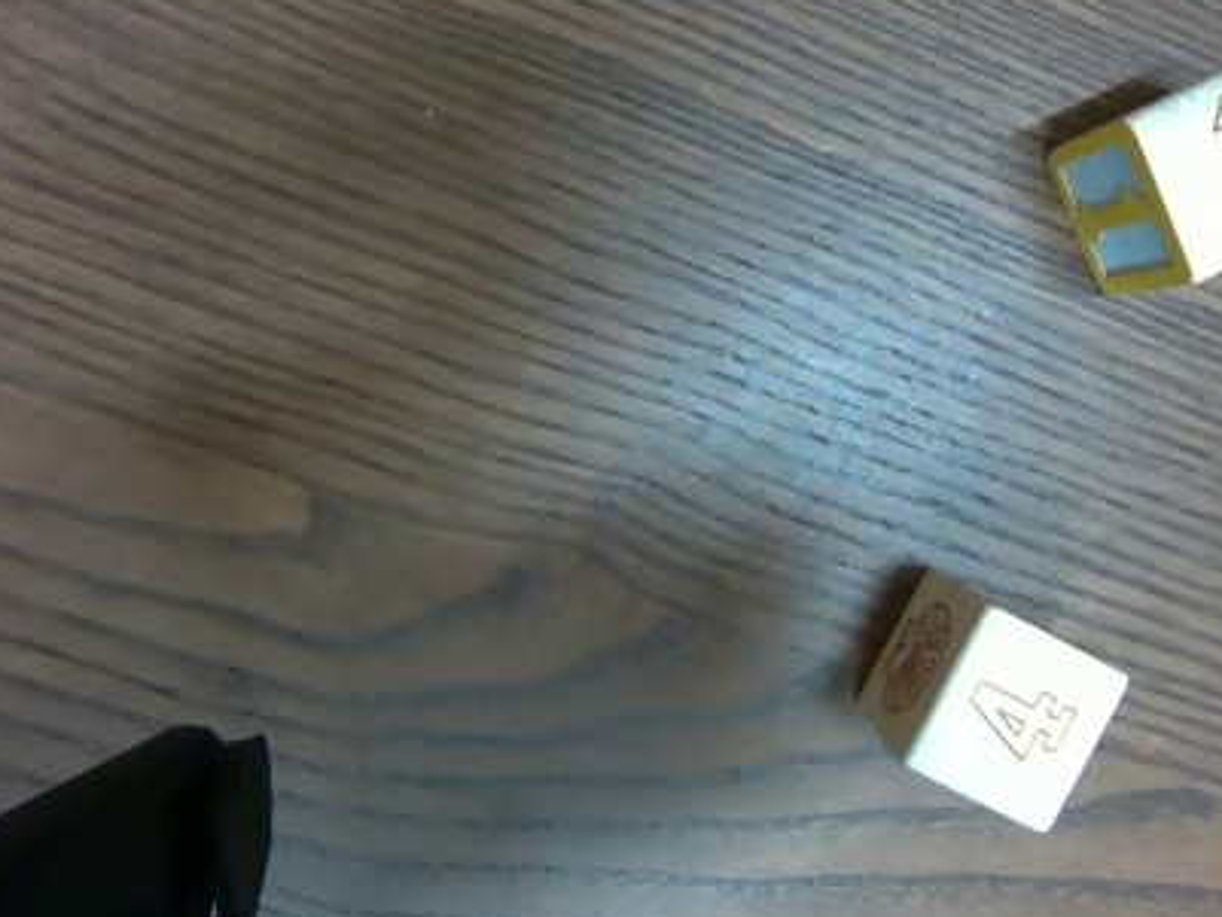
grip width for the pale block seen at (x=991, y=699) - 39 millimetres
